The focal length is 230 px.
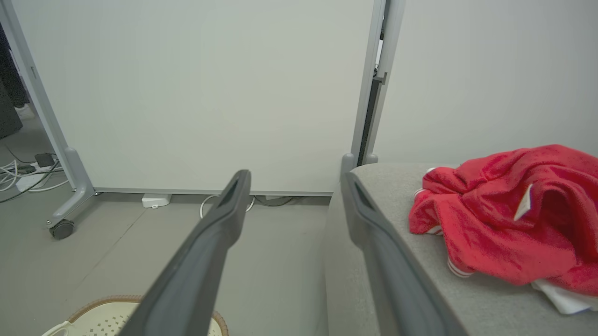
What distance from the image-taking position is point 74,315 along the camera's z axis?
14.20 inches

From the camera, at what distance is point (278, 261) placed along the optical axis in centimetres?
66.2

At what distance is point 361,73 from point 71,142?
3.128 ft

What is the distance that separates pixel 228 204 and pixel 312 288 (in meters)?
0.599

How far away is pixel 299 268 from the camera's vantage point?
64.5cm

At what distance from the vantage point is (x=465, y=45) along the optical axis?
587 mm

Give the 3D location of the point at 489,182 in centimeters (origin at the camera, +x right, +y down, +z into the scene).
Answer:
(21.6, 1.9, 24.8)

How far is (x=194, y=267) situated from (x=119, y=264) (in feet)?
2.571

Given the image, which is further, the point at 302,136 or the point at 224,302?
the point at 302,136

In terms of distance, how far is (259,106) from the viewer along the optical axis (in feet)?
2.225

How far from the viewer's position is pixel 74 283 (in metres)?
0.569

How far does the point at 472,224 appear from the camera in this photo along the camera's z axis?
0.761ft

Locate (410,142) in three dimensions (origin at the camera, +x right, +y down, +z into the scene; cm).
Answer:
(37.1, -7.8, 73.9)

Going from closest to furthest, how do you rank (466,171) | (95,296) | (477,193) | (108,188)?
1. (477,193)
2. (466,171)
3. (95,296)
4. (108,188)

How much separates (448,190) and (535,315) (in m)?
0.144

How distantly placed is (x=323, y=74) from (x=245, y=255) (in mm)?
575

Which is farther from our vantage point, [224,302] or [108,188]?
[108,188]

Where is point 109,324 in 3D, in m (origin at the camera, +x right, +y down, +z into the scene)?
(-0.353, 0.299, 0.405)

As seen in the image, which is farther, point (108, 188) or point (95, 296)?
point (108, 188)

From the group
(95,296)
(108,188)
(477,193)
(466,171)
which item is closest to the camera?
(477,193)

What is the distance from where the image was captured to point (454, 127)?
0.706m

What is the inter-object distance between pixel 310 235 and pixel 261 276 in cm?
20.7

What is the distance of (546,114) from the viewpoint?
0.668 metres
